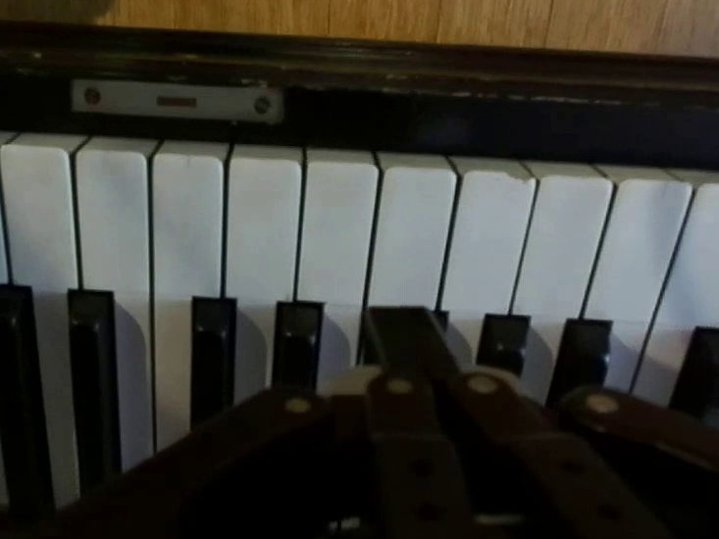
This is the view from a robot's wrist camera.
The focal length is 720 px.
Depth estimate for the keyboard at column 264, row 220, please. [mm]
Roughly 225 millimetres.
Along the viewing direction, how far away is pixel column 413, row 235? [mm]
Roughly 232 millimetres.
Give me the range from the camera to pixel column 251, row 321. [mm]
Roughly 240 millimetres.
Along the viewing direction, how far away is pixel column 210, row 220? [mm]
Roughly 224 millimetres.
